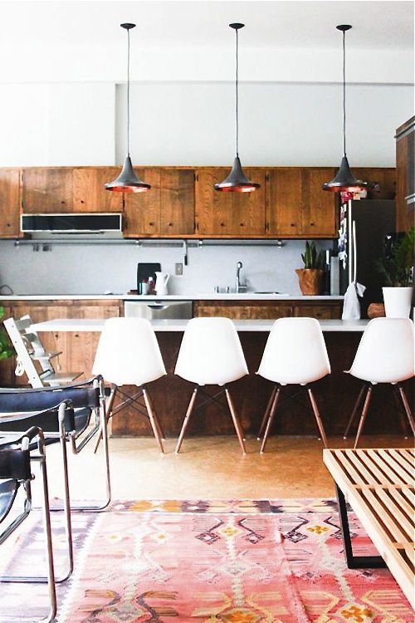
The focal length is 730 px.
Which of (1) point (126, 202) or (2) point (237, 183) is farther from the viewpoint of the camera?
(1) point (126, 202)

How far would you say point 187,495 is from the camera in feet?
11.8

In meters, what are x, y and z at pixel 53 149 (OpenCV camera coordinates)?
(-1.62, -1.70, 7.67)

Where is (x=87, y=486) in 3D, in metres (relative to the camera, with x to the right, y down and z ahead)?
(-0.62, 0.90, 3.77)

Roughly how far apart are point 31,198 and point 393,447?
468 centimetres

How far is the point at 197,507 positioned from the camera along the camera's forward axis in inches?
133

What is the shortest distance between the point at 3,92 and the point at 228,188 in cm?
344

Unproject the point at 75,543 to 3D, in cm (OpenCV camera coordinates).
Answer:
(-52, 92, 289)

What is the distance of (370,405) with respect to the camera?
4922 mm

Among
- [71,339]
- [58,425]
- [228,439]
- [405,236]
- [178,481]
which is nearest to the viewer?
[58,425]

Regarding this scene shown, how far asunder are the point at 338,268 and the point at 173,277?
176cm

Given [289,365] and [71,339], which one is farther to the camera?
[71,339]

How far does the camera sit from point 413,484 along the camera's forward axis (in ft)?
7.62

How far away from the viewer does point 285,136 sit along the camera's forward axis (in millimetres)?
7891

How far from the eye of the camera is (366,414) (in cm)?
475

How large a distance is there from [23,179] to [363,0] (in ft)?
12.6

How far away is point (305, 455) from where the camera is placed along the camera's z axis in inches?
173

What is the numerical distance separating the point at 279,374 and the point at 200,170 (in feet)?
12.0

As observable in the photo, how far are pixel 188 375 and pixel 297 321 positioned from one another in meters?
0.74

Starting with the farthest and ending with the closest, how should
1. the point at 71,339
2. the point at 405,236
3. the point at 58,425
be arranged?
the point at 71,339 > the point at 405,236 > the point at 58,425

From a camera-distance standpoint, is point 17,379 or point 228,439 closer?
point 228,439

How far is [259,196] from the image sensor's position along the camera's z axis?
24.8 feet

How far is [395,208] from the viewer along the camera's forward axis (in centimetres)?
696
